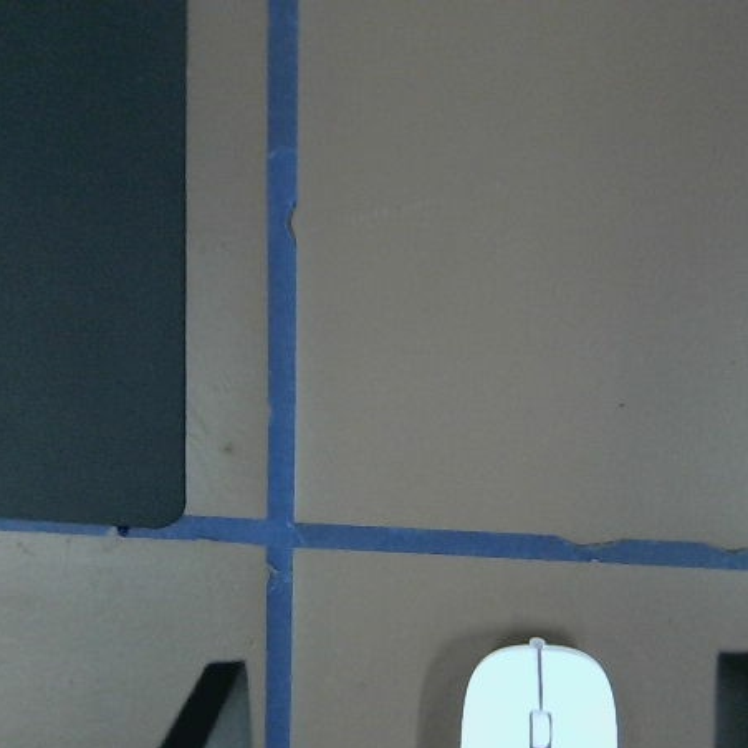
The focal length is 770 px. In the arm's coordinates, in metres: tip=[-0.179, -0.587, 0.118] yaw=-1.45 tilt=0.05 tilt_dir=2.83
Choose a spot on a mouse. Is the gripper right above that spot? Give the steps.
Mouse: at (540, 735)
Going straight down, the gripper lands at: (461, 501)
Gap right in the picture ≈ 0.026 m
Gap up in the picture ≈ -0.082 m
Picture right, in the arm's axes = (cos(yaw), sin(yaw)) = (cos(-1.45), sin(-1.45)) = (0.121, -0.993)
Picture up, in the arm's axes = (-sin(yaw), cos(yaw)) = (0.993, 0.121)
Move = gap right × picture right + gap up × picture up = 0.026 × (0.121, -0.993) + (-0.082) × (0.993, 0.121) = (-0.078, -0.036) m
Target = tip + move = (-0.179, -0.587) + (-0.078, -0.036) = (-0.257, -0.623) m
Distance to move = √((-0.078)² + (-0.036)²) = 0.086 m
Lined up (within 0.02 m)? 0.086 ≥ 0.02, so no
